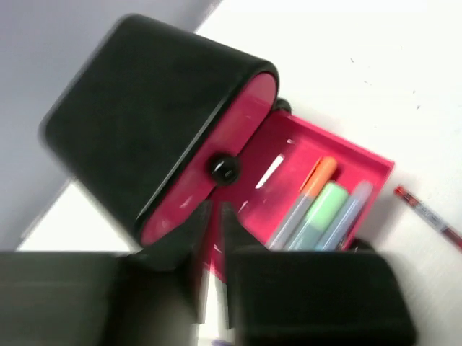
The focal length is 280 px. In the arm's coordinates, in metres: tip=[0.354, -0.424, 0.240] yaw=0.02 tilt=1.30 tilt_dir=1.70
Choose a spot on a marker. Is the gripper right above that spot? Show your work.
Marker: pixel (325, 167)
Spot straight below the gripper: (288, 256)
Offset right in the image ≈ 0.055 m
Offset up in the image ≈ 0.072 m
Image right, in the arm's axes = (cos(yaw), sin(yaw)) = (cos(0.02), sin(0.02)) = (1.000, 0.020)
Image up, in the arm's axes = (-sin(yaw), cos(yaw)) = (-0.020, 1.000)
Move = offset right · image right + offset up · image up = 0.055 · (1.000, 0.020) + 0.072 · (-0.020, 1.000) = (0.054, 0.073) m
Goal = tip + move = (0.354, -0.424) + (0.054, 0.073) = (0.408, -0.351) m
Length of the move = √(0.054² + 0.073²) = 0.091 m
Lined up (within 0.02 m)? 0.091 ≥ 0.02, so no
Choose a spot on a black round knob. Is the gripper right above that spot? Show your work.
Black round knob: pixel (224, 165)
Spot straight below the gripper: (288, 256)
Offset right in the image ≈ -0.021 m
Offset up in the image ≈ 0.055 m
Image right, in the arm's axes = (cos(yaw), sin(yaw)) = (cos(0.02), sin(0.02)) = (1.000, 0.020)
Image up, in the arm's axes = (-sin(yaw), cos(yaw)) = (-0.020, 1.000)
Move = offset right · image right + offset up · image up = -0.021 · (1.000, 0.020) + 0.055 · (-0.020, 1.000) = (-0.022, 0.055) m
Goal = tip + move = (0.354, -0.424) + (-0.022, 0.055) = (0.332, -0.369) m
Length of the move = √((-0.022)² + 0.055²) = 0.059 m
Lined up (within 0.02 m)? 0.059 ≥ 0.02, so no
